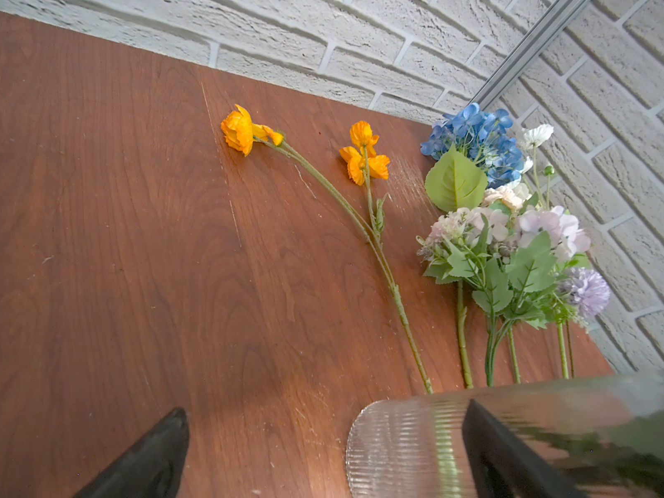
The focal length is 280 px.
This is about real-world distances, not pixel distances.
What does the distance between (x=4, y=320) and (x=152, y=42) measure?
346 mm

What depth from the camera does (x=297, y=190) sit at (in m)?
0.347

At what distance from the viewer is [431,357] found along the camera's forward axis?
0.311m

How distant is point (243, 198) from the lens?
30.3 centimetres

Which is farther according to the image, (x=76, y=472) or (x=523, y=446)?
(x=76, y=472)

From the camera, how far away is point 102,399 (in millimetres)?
171

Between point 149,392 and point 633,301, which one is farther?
point 633,301

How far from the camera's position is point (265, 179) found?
331 mm

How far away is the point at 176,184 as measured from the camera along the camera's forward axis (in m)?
0.274

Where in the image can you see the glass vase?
[401, 448]

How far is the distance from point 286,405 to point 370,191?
279mm

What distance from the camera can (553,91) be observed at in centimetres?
56.9

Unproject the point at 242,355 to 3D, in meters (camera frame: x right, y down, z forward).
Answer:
(-0.072, 0.081, 0.223)

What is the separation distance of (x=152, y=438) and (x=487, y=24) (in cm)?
70.1

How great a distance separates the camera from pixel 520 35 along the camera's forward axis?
569 mm

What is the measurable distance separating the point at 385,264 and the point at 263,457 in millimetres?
225

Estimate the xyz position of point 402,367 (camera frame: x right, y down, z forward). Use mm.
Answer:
(73, 115, 288)

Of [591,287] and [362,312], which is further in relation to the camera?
[591,287]
